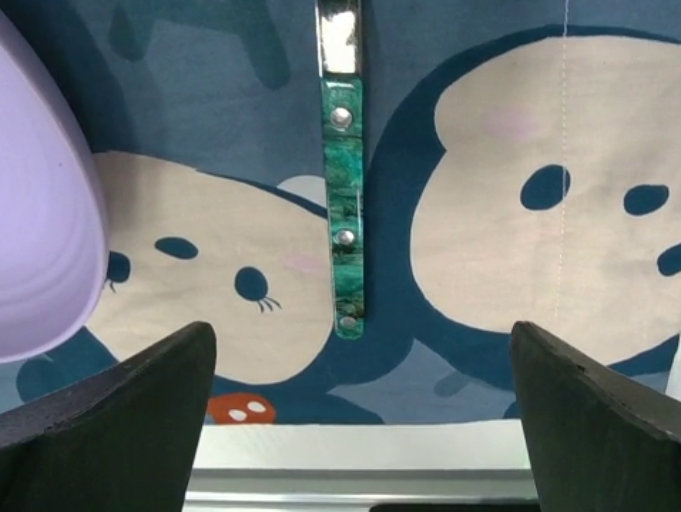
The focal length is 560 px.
Distance of the green-handled knife seen at (342,164) from the lens?
A) 17.3 cm
B) 10.9 cm
=> A
If I'm looking through this camera, how far away is the point at (332,505)?
A) 35.6 cm
B) 69.7 cm
=> A
Distance between the green-handled knife seen at (342,164) and the point at (486,113) please
A) 0.5 cm
B) 1.0 cm
C) 2.1 cm
D) 4.6 cm
=> D
the depth at the point at (295,106)?
A) 10.9 cm
B) 16.8 cm
=> B
Let me know the depth of the point at (479,294).
A) 21.0 cm
B) 43.8 cm
=> A
Tell me how far it is between the point at (234,36) and the point at (332,505).
A) 43.8 cm
B) 29.9 cm
=> B
How far is it from the point at (275,509) over to the point at (295,106)?
A) 29.3 cm
B) 13.7 cm
=> A
Could you estimate how far the point at (234,36) is from the camera?
A) 23.4 cm
B) 15.6 cm
C) 10.4 cm
D) 6.9 cm
=> B
